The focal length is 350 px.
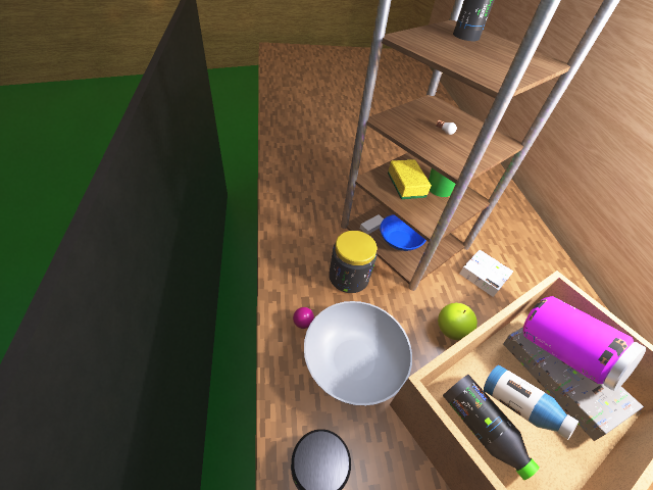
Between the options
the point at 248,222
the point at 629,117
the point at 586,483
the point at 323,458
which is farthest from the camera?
the point at 248,222

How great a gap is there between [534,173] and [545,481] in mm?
774

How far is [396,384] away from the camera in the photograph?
1.883 ft

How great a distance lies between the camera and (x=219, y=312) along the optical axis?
5.449ft

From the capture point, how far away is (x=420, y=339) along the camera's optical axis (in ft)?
2.187

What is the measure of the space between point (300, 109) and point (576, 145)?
81.4cm

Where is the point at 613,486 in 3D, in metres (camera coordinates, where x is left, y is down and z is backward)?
(-0.380, 0.319, -0.462)

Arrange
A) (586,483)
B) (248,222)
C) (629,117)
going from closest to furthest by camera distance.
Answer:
(586,483)
(629,117)
(248,222)

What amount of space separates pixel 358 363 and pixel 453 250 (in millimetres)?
369

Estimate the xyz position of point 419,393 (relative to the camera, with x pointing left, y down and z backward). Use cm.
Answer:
(-12.9, 20.5, -48.2)

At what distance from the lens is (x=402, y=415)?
55.6cm

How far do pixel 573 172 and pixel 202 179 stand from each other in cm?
126.1

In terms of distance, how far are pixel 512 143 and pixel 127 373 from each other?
2.720 ft

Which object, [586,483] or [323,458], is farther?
[586,483]

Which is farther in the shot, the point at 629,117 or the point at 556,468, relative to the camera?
the point at 629,117

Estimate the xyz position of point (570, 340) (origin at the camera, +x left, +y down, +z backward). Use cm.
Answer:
(-37.6, 14.7, -53.7)

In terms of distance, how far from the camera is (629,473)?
463 millimetres

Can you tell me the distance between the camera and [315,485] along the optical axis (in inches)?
18.53

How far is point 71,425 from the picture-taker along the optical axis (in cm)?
48.0

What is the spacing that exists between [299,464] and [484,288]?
1.668 ft

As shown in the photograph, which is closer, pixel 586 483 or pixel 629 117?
pixel 586 483

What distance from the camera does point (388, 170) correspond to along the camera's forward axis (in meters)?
0.770

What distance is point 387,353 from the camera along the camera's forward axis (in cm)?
63.0
